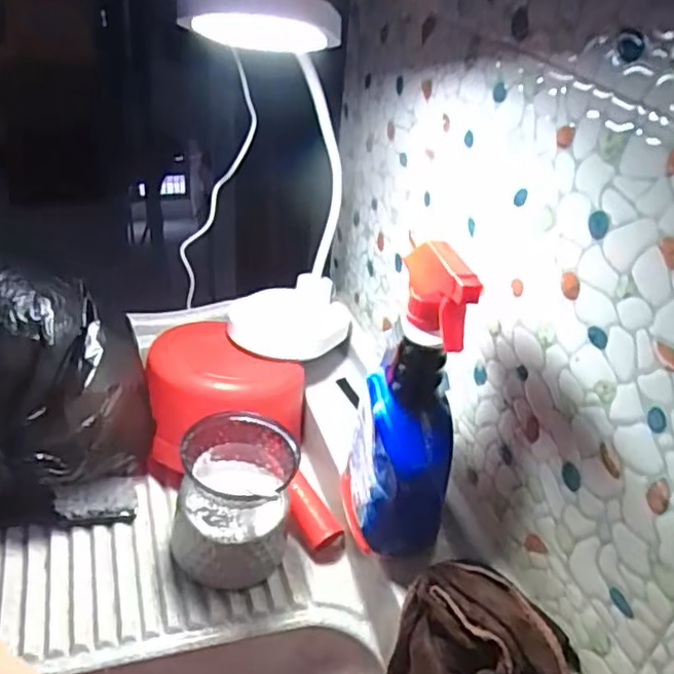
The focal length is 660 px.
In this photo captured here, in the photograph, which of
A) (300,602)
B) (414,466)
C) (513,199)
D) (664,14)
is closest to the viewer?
(664,14)

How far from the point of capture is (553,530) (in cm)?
47.0

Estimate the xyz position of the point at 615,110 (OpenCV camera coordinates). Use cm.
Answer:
(15.4, -12.5, 36.1)

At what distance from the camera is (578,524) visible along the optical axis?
44.1 centimetres

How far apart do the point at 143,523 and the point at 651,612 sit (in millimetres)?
456

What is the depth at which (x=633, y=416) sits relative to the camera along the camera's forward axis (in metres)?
0.379

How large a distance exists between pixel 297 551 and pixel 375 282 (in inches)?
11.86

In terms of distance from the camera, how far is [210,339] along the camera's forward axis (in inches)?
28.31

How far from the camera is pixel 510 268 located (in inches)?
18.83

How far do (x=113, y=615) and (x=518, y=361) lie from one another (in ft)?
1.302

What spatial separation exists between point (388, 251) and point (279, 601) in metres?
0.355

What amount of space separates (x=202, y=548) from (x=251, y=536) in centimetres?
4.4

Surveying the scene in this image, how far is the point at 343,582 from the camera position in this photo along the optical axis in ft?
2.036

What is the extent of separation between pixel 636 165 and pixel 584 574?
10.64 inches

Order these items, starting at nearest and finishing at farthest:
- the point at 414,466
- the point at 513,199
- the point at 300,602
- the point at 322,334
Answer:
the point at 513,199 → the point at 414,466 → the point at 300,602 → the point at 322,334

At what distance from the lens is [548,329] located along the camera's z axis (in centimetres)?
44.2

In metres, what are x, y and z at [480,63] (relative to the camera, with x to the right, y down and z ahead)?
(0.106, -0.202, 0.483)

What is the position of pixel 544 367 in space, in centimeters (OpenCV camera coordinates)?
(14.4, 2.1, 45.5)

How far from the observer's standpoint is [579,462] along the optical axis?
42.9 centimetres

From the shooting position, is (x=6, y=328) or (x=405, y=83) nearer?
(x=6, y=328)

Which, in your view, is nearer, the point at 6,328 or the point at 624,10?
the point at 624,10

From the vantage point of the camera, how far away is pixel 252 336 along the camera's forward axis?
73.8 centimetres

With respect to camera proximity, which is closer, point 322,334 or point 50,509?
point 50,509
